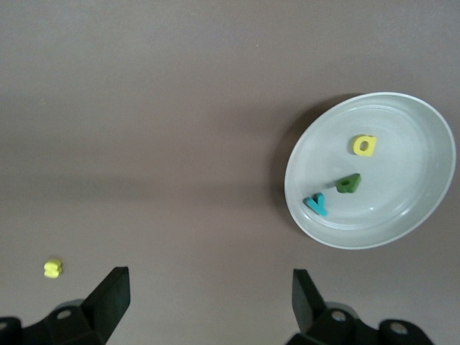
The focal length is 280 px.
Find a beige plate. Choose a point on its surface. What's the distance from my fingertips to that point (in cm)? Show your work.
Where the fingertips would meet: at (213, 274), depth ≈ 16.4 cm
Beige plate: at (417, 215), depth ≈ 35.0 cm
Forward = object depth - fingertip depth = 35.0 - 16.4 = 18.6 cm
Right of the fingertips ≈ 24.6 cm
Down from the fingertips ≈ -0.7 cm
Distance = √(forward² + right² + down²) = √(18.6² + 24.6² + (-0.7)²) = 30.8 cm
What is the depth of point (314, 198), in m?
0.356
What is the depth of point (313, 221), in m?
0.360
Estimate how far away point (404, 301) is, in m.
0.430
